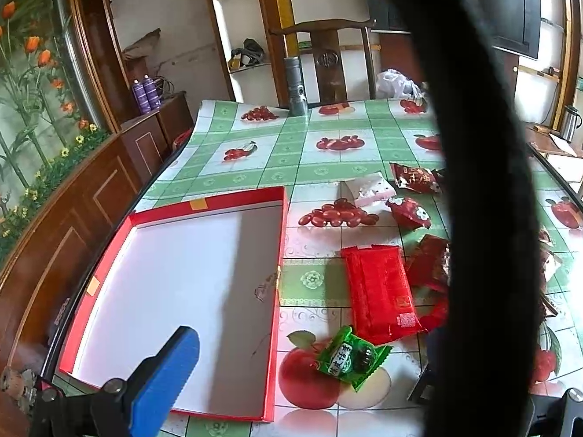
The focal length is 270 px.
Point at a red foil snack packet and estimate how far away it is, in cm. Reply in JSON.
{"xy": [384, 314], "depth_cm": 21.6}
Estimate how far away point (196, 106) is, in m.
1.47
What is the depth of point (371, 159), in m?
0.41
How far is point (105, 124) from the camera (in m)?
0.95
